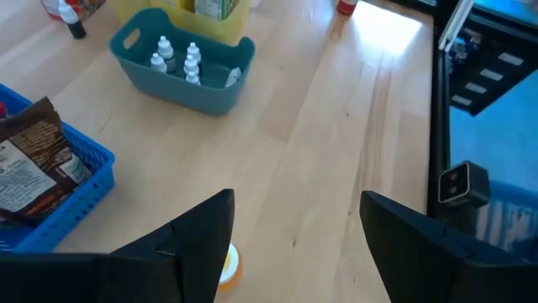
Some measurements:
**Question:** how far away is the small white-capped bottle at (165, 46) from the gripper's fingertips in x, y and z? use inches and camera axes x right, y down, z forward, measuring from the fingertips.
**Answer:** (-5.6, -6.0, 9.0)

